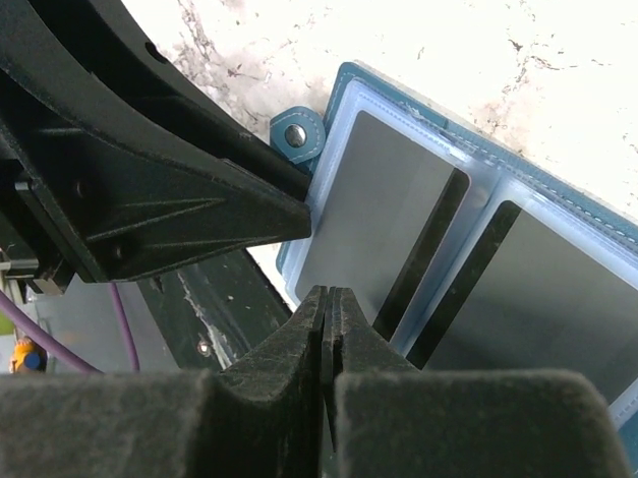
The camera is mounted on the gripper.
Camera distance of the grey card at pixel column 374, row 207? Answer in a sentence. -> The grey card at pixel column 374, row 207 is at a depth of 0.160 meters.
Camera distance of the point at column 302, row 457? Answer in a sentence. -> The point at column 302, row 457 is at a depth of 0.070 meters.
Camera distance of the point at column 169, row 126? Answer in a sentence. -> The point at column 169, row 126 is at a depth of 0.169 meters.
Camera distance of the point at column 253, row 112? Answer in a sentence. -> The point at column 253, row 112 is at a depth of 0.233 meters.
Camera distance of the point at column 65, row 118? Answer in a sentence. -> The point at column 65, row 118 is at a depth of 0.129 meters.
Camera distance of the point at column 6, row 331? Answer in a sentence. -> The point at column 6, row 331 is at a depth of 2.006 meters.
